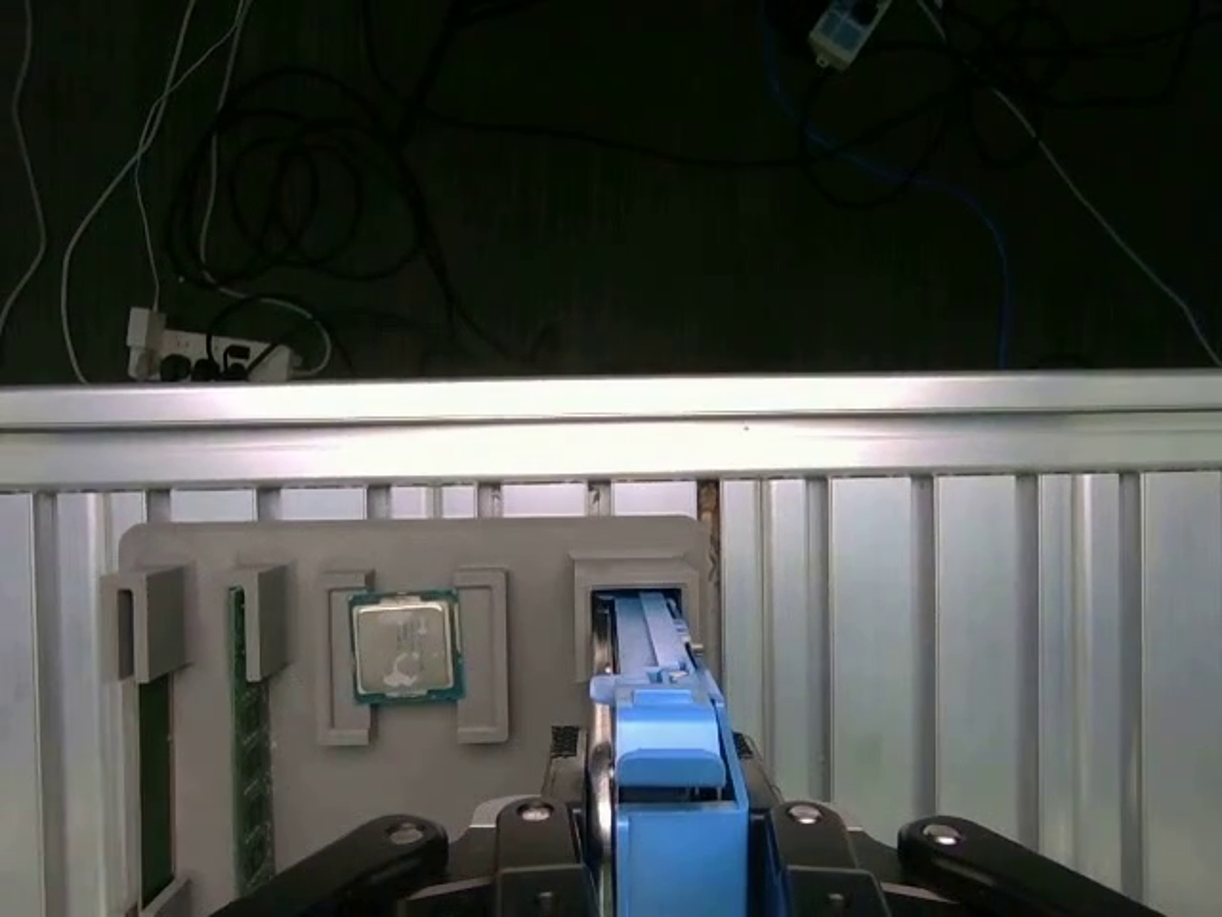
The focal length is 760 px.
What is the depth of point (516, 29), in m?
1.091
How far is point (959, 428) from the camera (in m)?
0.281
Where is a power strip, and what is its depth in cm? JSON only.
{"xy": [155, 342], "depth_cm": 106.1}
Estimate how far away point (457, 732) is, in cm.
25.8
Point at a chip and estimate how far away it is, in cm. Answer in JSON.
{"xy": [405, 631], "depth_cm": 25.3}
